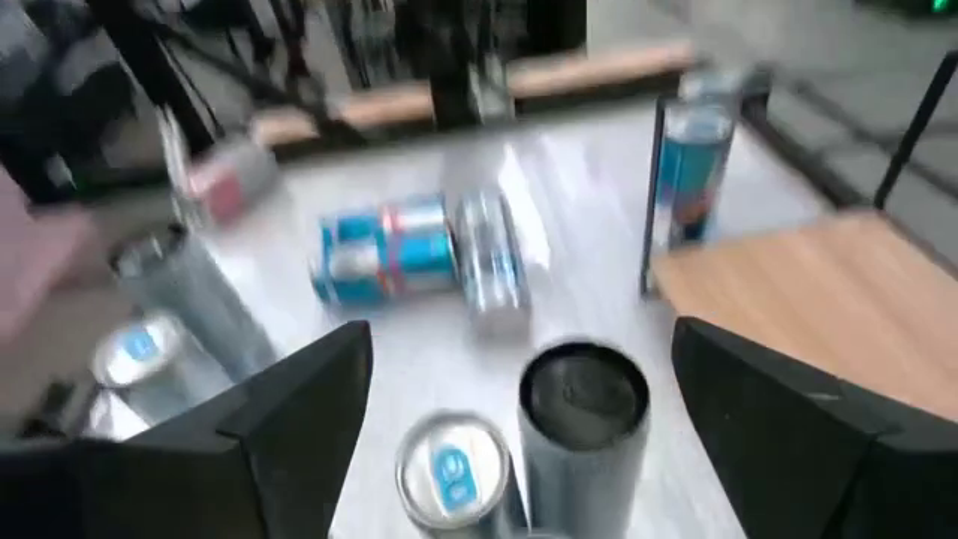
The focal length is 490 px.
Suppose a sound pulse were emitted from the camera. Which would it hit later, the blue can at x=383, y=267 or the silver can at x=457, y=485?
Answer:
the blue can
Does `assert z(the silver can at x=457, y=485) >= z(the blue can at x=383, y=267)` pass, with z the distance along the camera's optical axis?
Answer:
no
